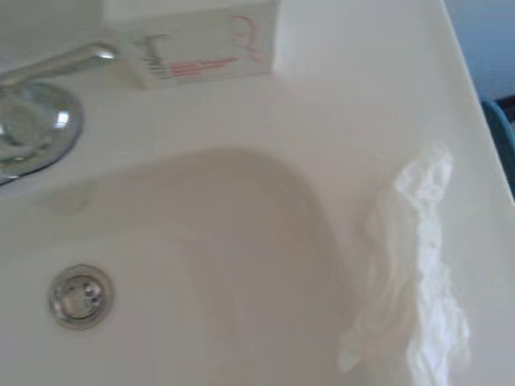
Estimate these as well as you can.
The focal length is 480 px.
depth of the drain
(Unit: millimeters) 393 millimeters
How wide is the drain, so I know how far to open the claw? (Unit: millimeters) 52 millimeters
